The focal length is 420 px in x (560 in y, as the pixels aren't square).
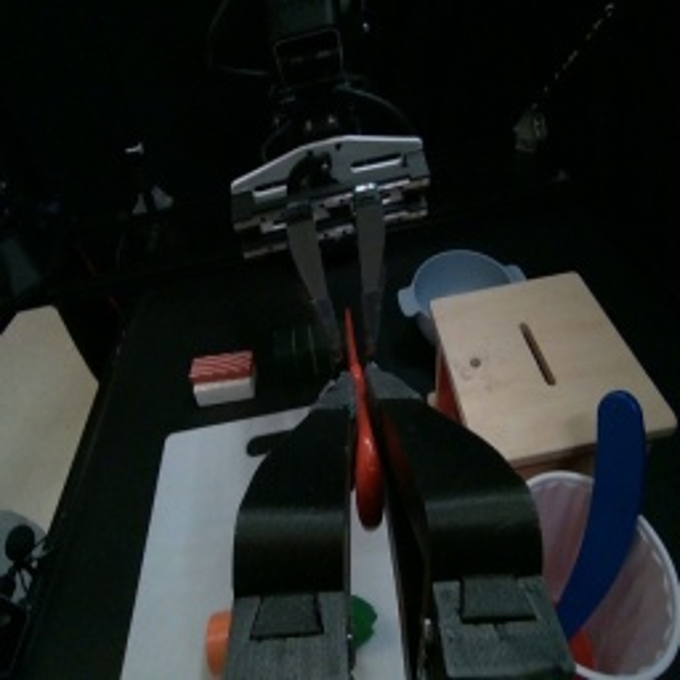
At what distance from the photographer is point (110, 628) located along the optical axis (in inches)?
15.12

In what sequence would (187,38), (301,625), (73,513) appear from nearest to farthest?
(301,625) < (73,513) < (187,38)

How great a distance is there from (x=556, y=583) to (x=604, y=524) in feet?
0.240

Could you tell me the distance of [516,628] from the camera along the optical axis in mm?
67

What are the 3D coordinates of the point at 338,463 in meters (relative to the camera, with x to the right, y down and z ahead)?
(0.000, 0.019, 0.087)

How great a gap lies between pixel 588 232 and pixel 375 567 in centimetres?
55.1

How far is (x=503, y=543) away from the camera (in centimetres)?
7.1

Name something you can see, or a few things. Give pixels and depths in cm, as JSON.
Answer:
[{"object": "knife", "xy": [367, 468], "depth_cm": 10.2}]

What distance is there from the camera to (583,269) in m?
0.619

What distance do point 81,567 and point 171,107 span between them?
587 mm

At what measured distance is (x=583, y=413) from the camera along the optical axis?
0.324 m

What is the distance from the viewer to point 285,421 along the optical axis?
0.508 m

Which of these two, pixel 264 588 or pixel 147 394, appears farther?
pixel 147 394

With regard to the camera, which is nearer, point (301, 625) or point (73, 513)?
point (301, 625)

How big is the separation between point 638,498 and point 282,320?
46.6cm

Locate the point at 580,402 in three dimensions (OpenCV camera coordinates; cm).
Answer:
(19.3, 3.6, 33.1)

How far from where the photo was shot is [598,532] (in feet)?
0.910

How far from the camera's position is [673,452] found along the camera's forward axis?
427mm
